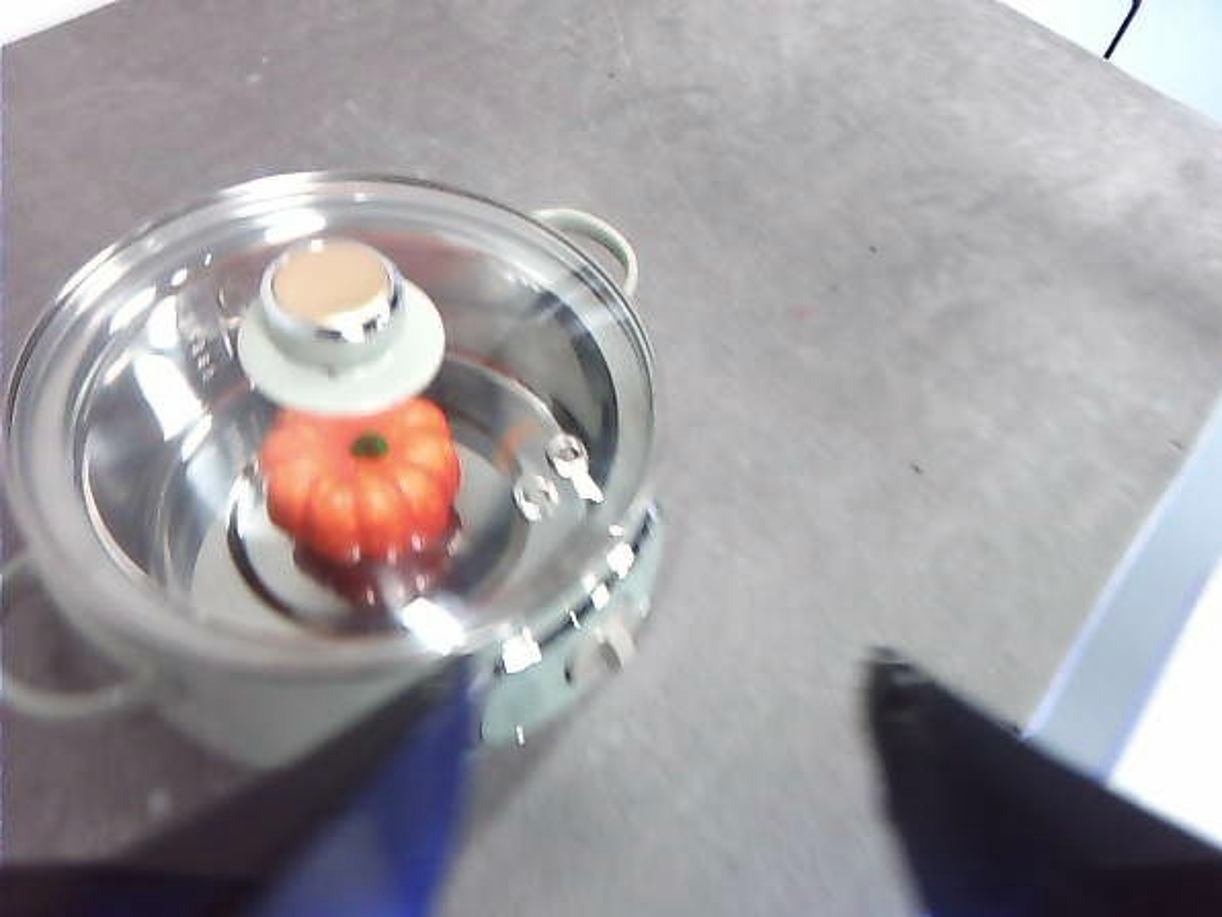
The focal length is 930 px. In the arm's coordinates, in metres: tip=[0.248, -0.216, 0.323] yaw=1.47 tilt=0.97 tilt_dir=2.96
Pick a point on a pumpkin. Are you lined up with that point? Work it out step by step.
Pumpkin: at (363, 483)
Where the gripper would land if it went straight down: below the picture
Offset right in the picture ~ -0.102 m
Offset up in the picture ~ 0.169 m
Picture right, in the arm's axes = (cos(yaw), sin(yaw)) = (cos(1.47), sin(1.47)) = (0.101, 0.995)
Picture up, in the arm's axes = (-sin(yaw), cos(yaw)) = (-0.995, 0.101)
Move = offset right * picture right + offset up * picture up = -0.102 * (0.101, 0.995) + 0.169 * (-0.995, 0.101) = (-0.178, -0.084) m
Target = tip + move = (0.248, -0.216) + (-0.178, -0.084) = (0.070, -0.300) m
Length of the move = sqrt((-0.178)**2 + (-0.084)**2) = 0.197 m
Lined up (within 0.02 m)? 0.197 >= 0.02, so no
